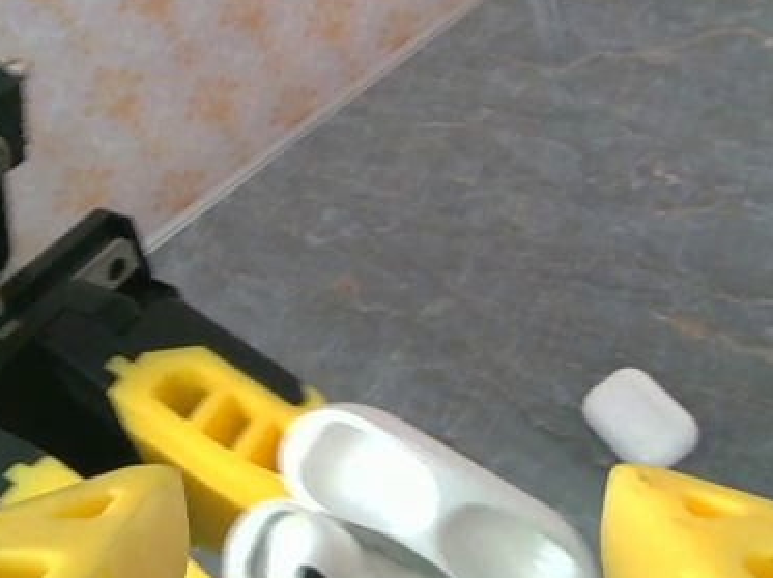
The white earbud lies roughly 5.0 centimeters from the fingertips.
